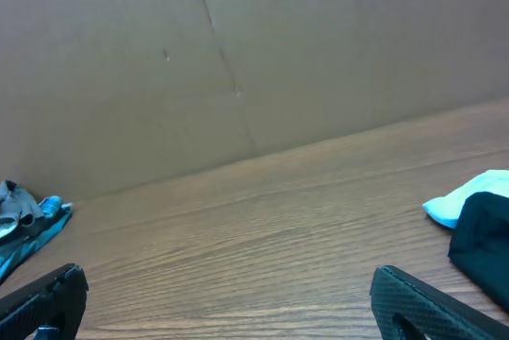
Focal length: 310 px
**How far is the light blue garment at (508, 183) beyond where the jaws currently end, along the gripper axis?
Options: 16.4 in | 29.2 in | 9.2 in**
9.2 in

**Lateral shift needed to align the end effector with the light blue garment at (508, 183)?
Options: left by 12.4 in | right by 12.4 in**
right by 12.4 in

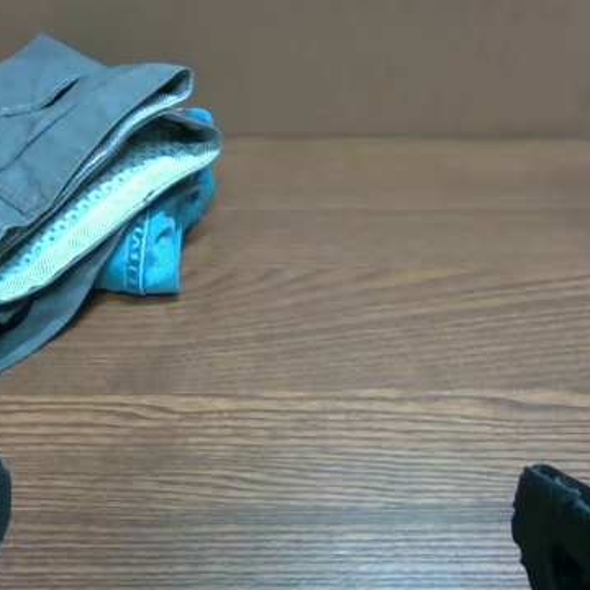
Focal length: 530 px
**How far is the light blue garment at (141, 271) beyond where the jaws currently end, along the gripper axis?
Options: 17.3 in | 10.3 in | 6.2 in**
10.3 in

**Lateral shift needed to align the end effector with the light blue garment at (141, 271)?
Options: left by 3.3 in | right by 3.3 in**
left by 3.3 in

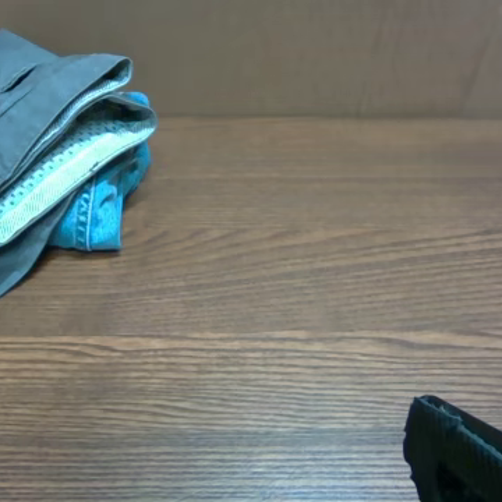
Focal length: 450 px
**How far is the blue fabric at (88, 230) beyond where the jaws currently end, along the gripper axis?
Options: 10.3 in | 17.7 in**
10.3 in

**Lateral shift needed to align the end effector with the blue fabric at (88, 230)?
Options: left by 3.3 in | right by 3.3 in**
left by 3.3 in

